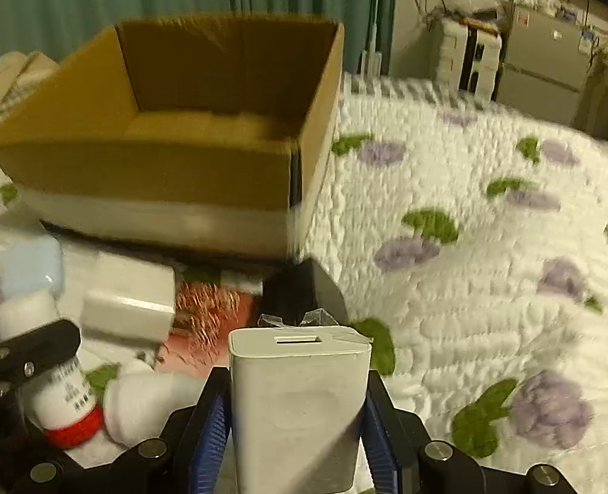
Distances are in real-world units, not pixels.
Euclidean the spot at pixel column 193, row 118–the spot at pixel column 157, row 350: 24.2 cm
distance from the spot at pixel column 295, row 255 to the spot at pixel column 219, row 88: 20.3 cm
the spot at pixel column 36, row 439 depth (from camera): 13.6 cm
nearest to cam (the spot at pixel column 157, row 350|the spot at pixel column 219, row 88): the spot at pixel column 157, row 350
farther object (the spot at pixel column 193, row 118 | the spot at pixel column 295, row 255): the spot at pixel column 193, row 118
